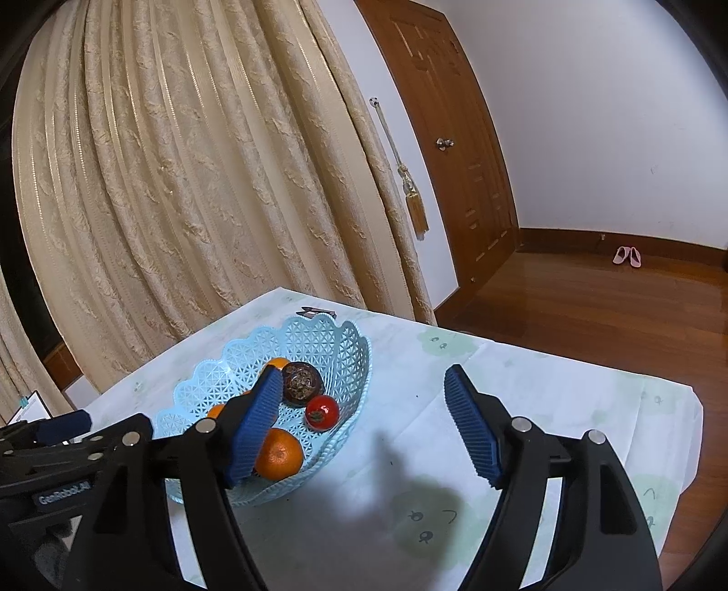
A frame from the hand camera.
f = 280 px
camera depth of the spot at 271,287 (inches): 34.2
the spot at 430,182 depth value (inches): 51.4
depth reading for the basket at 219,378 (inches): 10.6
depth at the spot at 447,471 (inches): 5.5
